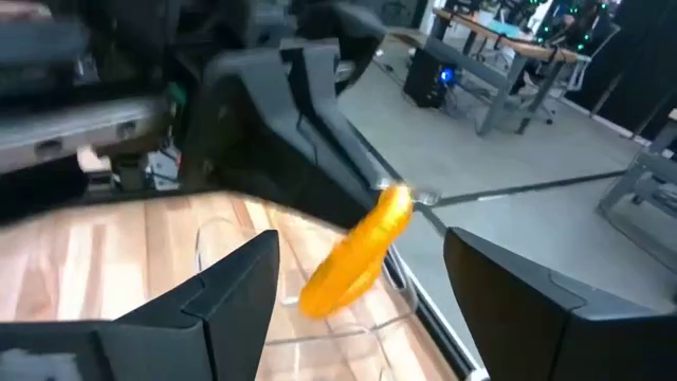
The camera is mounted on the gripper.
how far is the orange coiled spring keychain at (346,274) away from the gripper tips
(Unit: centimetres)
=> 1.1 centimetres
